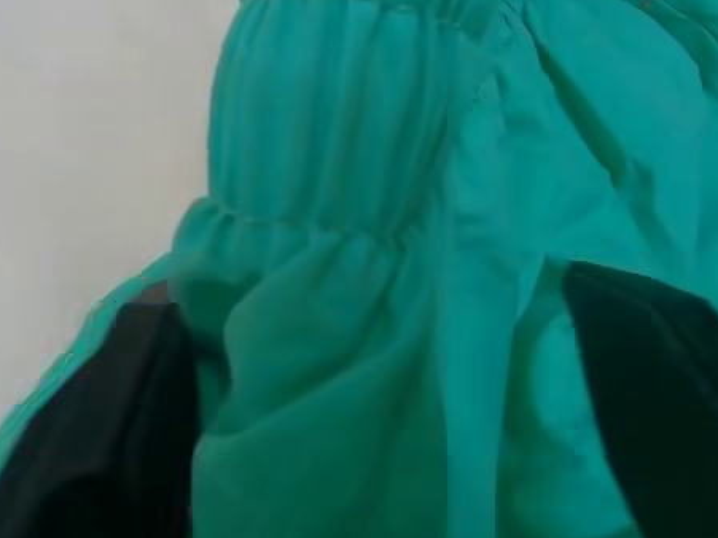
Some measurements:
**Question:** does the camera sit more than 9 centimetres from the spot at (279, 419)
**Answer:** No

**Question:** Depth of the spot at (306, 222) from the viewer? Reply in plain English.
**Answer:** From where the picture was taken, the spot at (306, 222) is about 8.0 centimetres away.

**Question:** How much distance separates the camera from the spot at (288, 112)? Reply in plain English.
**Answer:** The depth of the spot at (288, 112) is 7.7 centimetres.

